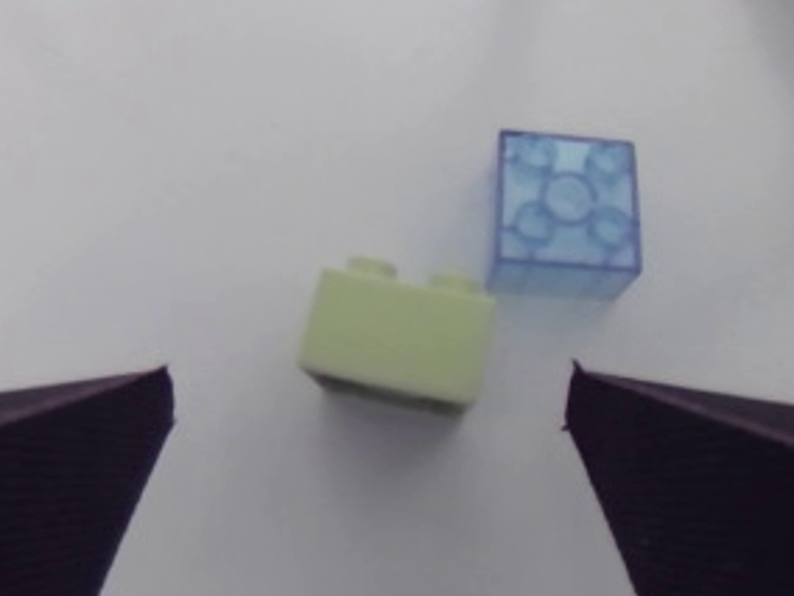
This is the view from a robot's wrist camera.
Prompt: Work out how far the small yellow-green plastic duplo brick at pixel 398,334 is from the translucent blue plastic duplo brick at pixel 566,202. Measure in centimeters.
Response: They're about 4.8 cm apart.

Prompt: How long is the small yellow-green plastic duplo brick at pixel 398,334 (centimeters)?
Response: Around 3.1 cm, longest side.

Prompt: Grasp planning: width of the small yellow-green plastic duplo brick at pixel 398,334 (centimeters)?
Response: It measures about 2.0 cm.

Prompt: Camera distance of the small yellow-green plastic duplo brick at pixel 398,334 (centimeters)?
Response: That's 10.8 cm.

